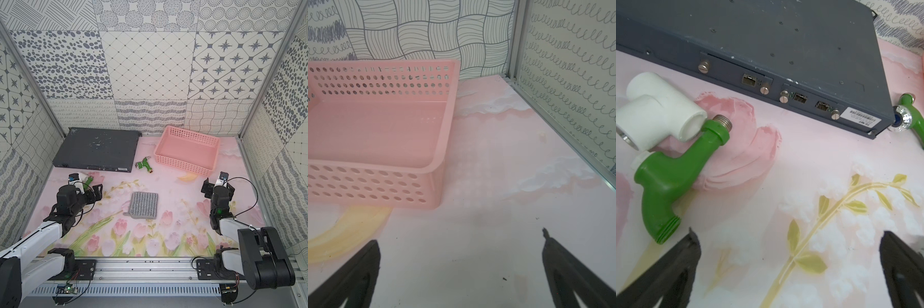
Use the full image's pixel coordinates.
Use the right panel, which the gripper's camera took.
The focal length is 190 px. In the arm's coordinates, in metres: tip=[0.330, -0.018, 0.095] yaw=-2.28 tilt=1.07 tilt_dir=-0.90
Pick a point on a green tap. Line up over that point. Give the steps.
Green tap: pixel (670, 175)
Going straight down, the gripper lands at: (759, 251)
Gap right in the image ~ -0.079 m
Gap up in the image ~ 0.047 m
Image right, in the arm's axes = (cos(yaw), sin(yaw)) = (cos(-2.28), sin(-2.28)) = (-0.651, -0.759)
Image up, in the arm's axes = (-sin(yaw), cos(yaw)) = (0.759, -0.651)
Move = gap right * image right + gap up * image up = -0.079 * (-0.651, -0.759) + 0.047 * (0.759, -0.651) = (0.087, 0.029) m
Target = tip + move = (0.330, -0.018) + (0.087, 0.029) = (0.417, 0.011) m
Length of the move = sqrt(0.087**2 + 0.029**2) = 0.092 m
Already lined up (within 0.02 m)? 0.092 >= 0.02, so no
